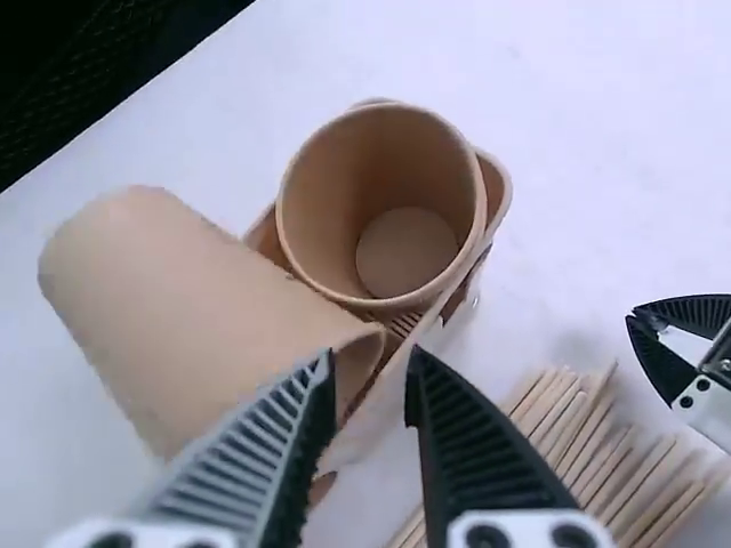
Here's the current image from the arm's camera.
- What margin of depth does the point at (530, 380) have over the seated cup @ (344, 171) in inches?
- 3.5 inches
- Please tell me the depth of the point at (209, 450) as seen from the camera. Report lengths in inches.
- 3.8 inches
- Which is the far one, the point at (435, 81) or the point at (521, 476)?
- The point at (435, 81)
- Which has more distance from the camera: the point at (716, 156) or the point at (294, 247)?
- The point at (716, 156)
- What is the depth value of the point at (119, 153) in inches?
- 15.0 inches
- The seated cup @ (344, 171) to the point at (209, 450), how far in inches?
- 5.6 inches
